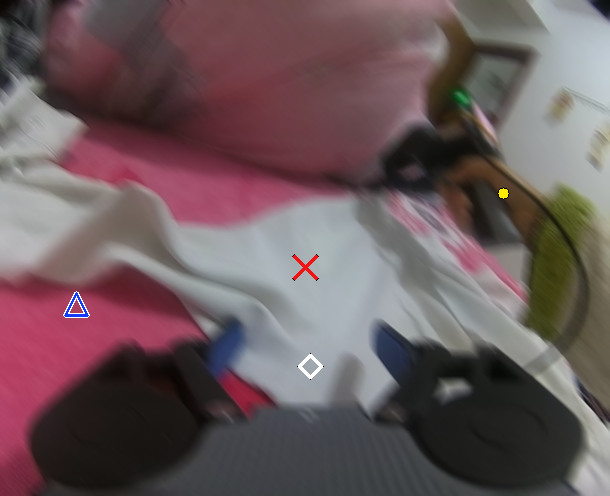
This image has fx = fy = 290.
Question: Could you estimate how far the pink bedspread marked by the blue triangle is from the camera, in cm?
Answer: Around 10.4 cm.

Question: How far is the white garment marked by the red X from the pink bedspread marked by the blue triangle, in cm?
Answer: Around 15.7 cm.

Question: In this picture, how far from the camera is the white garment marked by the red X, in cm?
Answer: Around 21.1 cm.

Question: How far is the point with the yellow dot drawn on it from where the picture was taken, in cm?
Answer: Around 22.8 cm.

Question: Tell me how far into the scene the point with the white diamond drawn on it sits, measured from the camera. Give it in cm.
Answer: Around 14.4 cm.

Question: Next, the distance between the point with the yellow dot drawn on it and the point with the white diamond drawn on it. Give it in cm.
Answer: Around 24.7 cm.

